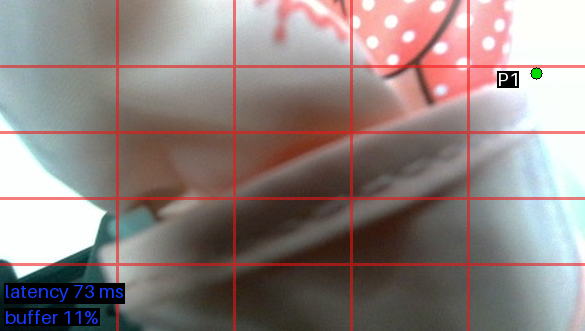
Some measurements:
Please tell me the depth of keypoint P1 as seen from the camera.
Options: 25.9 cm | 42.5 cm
25.9 cm
